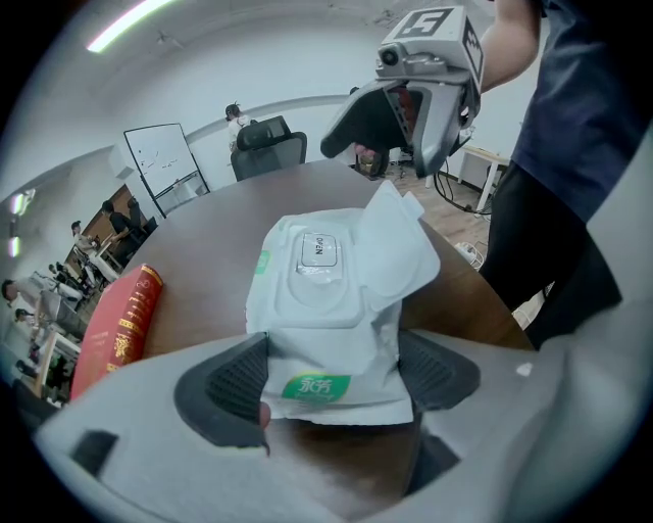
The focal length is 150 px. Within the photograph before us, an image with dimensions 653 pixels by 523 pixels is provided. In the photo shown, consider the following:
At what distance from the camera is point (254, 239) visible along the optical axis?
23.9 centimetres

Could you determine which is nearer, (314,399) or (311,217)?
(314,399)

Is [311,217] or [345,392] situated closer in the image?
[345,392]

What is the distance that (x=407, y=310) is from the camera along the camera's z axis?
129 millimetres

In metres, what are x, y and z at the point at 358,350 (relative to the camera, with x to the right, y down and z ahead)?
(0.016, 0.053, 0.080)

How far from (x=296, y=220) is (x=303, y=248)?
0.186 ft

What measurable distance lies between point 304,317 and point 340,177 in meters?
0.41

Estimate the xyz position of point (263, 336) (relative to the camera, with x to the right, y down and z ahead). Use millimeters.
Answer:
(-48, 55, 98)

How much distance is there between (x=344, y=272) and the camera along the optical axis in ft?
0.39

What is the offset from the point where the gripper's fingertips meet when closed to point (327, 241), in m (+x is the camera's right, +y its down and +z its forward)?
(-0.012, -0.070, 0.034)

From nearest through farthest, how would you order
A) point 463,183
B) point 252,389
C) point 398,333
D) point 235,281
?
point 252,389, point 398,333, point 235,281, point 463,183

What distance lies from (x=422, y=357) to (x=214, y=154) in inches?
138.24

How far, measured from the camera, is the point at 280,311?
0.323ft

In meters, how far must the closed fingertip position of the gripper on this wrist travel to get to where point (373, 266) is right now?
0.06

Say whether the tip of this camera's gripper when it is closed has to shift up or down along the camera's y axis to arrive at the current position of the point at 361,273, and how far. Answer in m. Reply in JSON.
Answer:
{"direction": "up", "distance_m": 0.042}

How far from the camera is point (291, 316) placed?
0.311 feet

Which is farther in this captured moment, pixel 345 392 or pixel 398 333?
pixel 398 333

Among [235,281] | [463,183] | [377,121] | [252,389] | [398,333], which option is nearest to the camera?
[252,389]

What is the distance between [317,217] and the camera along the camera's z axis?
0.18 m

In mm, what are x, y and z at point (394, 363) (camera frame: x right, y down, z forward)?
(38, 63, 79)

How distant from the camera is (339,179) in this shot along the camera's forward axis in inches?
15.48

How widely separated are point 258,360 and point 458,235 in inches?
75.33

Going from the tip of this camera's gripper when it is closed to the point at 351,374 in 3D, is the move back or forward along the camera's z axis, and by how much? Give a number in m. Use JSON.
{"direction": "back", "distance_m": 0.038}

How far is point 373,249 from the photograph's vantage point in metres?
0.12

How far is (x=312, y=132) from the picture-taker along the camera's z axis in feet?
7.82

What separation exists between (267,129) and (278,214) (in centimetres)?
96.9

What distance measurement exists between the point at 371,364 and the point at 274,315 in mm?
68
